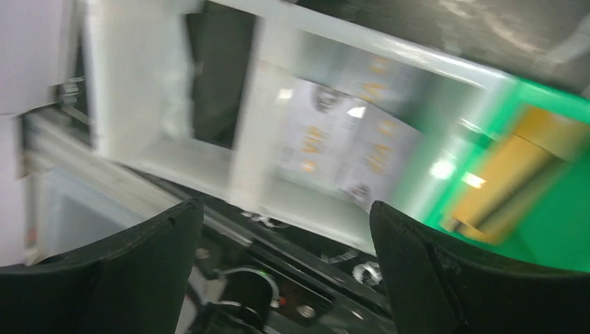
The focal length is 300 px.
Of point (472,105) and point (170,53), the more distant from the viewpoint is point (170,53).
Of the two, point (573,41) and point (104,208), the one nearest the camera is point (573,41).
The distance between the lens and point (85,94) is 32 centimeters.
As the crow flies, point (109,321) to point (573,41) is 29 centimeters.
